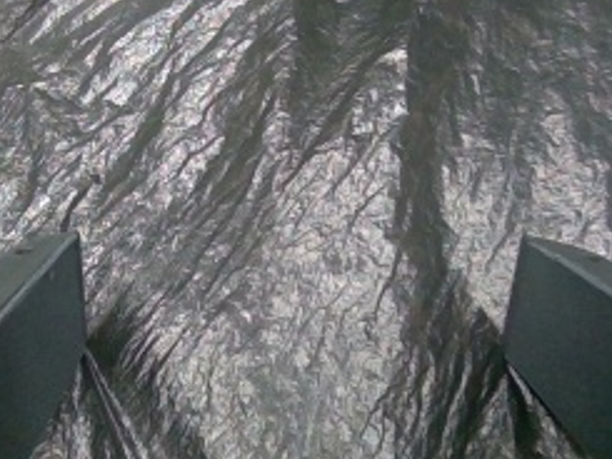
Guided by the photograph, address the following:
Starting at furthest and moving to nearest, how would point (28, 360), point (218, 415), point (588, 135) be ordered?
1. point (588, 135)
2. point (218, 415)
3. point (28, 360)

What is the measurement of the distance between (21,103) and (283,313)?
8.6cm

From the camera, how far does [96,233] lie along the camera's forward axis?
0.12 meters

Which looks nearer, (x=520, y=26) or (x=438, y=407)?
(x=438, y=407)

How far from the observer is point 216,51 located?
0.465ft

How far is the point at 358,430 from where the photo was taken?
10.2cm

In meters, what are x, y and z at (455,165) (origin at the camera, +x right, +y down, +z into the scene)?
(0.034, -0.015, 0.131)

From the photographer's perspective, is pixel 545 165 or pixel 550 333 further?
pixel 545 165

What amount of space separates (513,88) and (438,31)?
1.02 inches

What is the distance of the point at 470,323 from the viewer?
11.1cm

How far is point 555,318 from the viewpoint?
0.276 feet

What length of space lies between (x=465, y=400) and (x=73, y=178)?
9.4 cm

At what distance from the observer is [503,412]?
0.313 ft

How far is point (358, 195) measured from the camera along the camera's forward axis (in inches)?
4.91

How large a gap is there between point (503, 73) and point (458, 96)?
1.5 cm

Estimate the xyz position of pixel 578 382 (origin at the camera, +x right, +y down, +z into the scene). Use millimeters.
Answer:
(37, 21, 81)

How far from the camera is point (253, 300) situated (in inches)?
4.38

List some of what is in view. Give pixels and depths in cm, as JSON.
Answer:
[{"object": "crinkled black plastic bag", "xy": [313, 173], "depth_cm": 12.6}]
